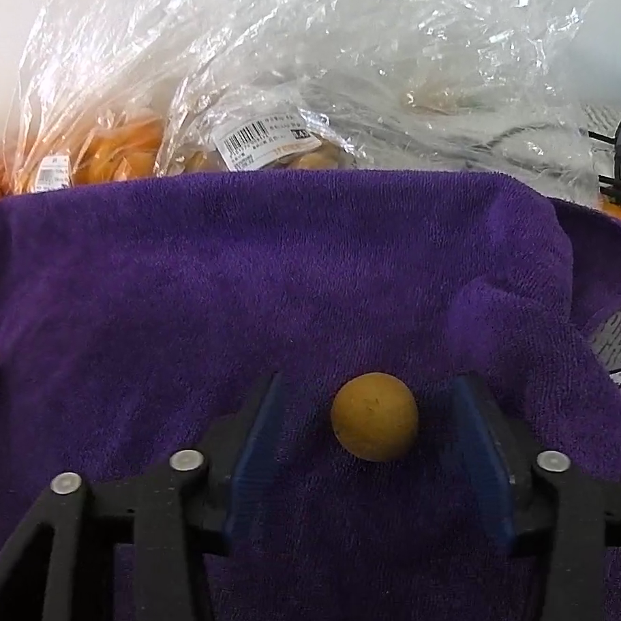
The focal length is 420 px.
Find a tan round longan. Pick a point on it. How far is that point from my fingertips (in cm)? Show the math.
Where the fingertips would meet: pixel (372, 389), depth ≈ 12.9 cm
Tan round longan: pixel (375, 416), depth ≈ 11.3 cm
Ahead = object depth - fingertip depth = 11.3 - 12.9 = -1.6 cm
Right of the fingertips ≈ 0.1 cm
Down from the fingertips ≈ 0.3 cm
Straight-line distance = √(ahead² + right² + down²) = √((-1.6)² + 0.1² + 0.3²) = 1.6 cm
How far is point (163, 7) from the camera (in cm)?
22.3
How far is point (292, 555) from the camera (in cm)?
10.3
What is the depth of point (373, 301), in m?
0.17
